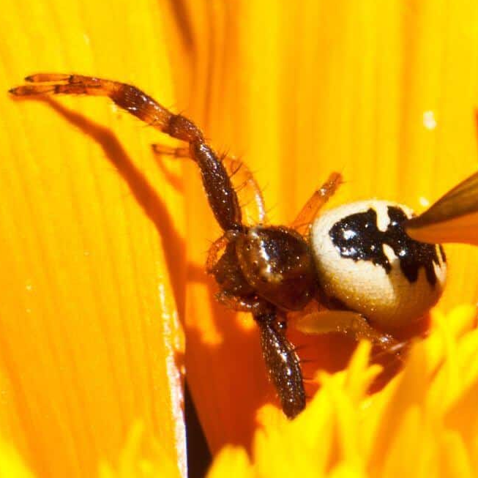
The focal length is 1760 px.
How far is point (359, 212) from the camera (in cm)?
4.9
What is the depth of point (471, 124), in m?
0.05
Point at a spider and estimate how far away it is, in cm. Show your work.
Pixel: (290, 256)
Edges: (37, 73), (406, 323)
Size in pixels = sqrt((406 - 37)^2 + (323 - 73)^2) = 446 px
True size ≈ 1.2 cm
Depth = focal length * true size / size in pixels = 1760 * 1.2 / 446 = 4.7 cm
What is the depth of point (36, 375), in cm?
4.6
